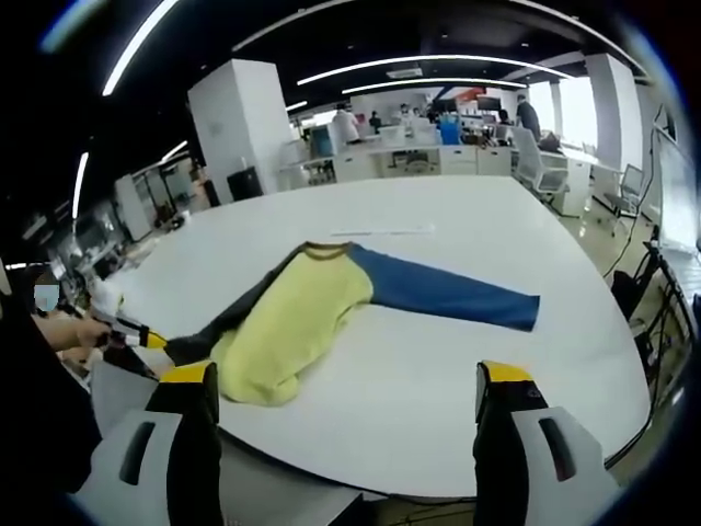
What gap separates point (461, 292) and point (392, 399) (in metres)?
0.23

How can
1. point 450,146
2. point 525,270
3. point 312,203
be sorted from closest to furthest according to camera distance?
point 525,270 → point 312,203 → point 450,146

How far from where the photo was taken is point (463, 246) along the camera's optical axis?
50.2 cm

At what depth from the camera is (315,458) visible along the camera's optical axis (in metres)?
0.20

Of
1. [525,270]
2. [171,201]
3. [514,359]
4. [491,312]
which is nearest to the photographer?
[514,359]

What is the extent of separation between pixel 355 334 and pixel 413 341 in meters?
0.09

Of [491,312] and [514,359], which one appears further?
[491,312]

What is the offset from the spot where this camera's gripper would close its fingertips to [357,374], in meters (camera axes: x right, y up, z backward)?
(0.005, -0.099, -0.173)

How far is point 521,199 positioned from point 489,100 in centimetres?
466.0

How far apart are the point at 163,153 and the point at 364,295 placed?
684.4 cm

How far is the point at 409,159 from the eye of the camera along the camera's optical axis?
14.631ft

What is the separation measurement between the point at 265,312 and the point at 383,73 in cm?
663.2

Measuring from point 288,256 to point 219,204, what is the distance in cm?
339.4

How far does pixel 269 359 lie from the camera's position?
33.0cm

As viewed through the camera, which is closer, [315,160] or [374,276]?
[374,276]

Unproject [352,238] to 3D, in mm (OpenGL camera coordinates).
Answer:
(16, 72, -647)

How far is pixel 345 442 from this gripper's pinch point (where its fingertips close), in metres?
0.18

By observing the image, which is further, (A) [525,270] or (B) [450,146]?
(B) [450,146]

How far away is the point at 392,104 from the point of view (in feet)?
16.97

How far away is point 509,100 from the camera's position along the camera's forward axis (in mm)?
3326

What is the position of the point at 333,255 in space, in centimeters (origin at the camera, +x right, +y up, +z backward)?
(-3.1, 2.1, -57.2)

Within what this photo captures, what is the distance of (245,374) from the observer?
0.31m

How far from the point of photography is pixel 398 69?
167.77 inches

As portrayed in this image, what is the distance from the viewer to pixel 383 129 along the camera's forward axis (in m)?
2.12

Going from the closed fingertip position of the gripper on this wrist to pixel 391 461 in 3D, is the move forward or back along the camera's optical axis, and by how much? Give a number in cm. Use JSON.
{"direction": "forward", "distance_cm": 5.8}

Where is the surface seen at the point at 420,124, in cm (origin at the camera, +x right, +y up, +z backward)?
(77.3, 146.6, -203.2)

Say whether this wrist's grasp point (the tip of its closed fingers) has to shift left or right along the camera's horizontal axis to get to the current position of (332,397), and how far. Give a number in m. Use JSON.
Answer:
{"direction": "left", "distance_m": 0.030}
